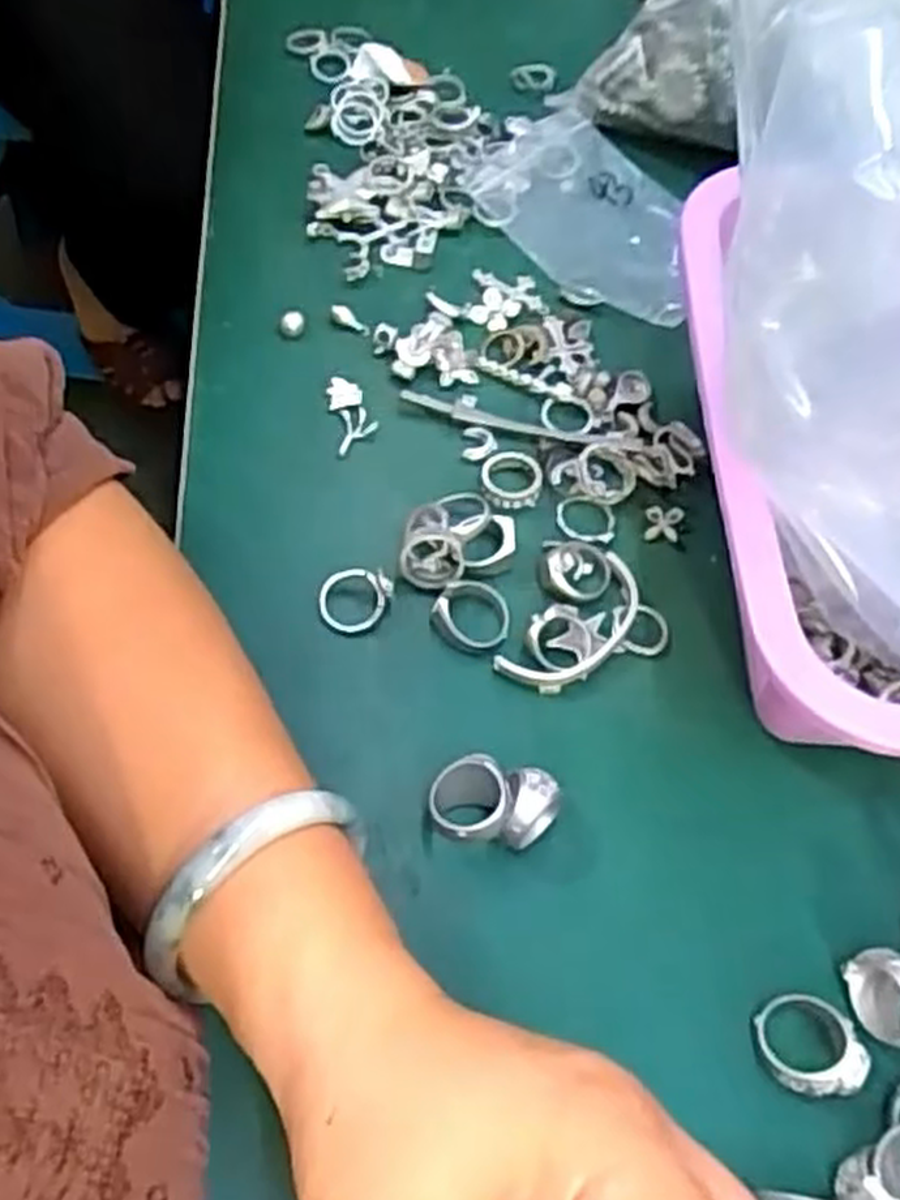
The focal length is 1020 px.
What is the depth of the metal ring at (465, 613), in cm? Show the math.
Endpoints: (430, 617), (510, 617)
Actual span ~ 2.8 cm
Span in the image = 510 - 430 = 80 px
Depth = focal length * actual span / span in the image = 1020 * 2.8 / 80 = 35.7 cm
